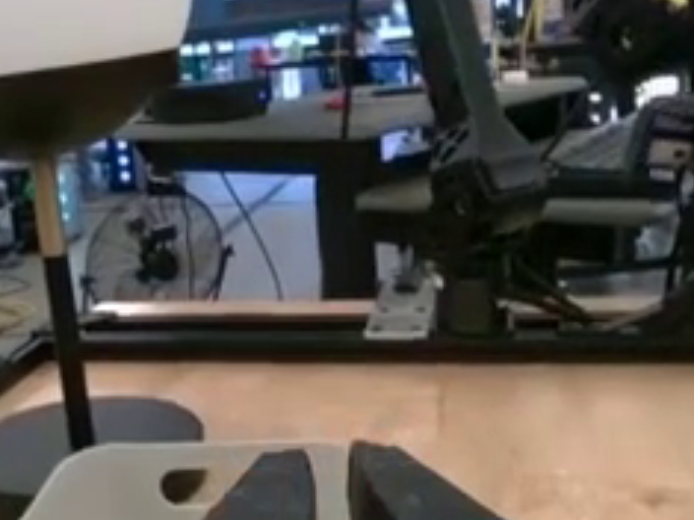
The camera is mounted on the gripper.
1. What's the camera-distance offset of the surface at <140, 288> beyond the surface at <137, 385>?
2763 millimeters.
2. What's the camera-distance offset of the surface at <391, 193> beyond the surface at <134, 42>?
661 millimeters.
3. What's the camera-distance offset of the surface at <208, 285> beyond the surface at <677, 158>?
2960 millimeters.
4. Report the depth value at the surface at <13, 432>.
588 millimeters.
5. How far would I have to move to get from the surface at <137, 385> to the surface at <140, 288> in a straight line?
2829 millimeters.
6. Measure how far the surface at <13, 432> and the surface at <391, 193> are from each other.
635 millimeters.
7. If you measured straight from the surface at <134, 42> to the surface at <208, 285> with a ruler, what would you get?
3033 millimeters.
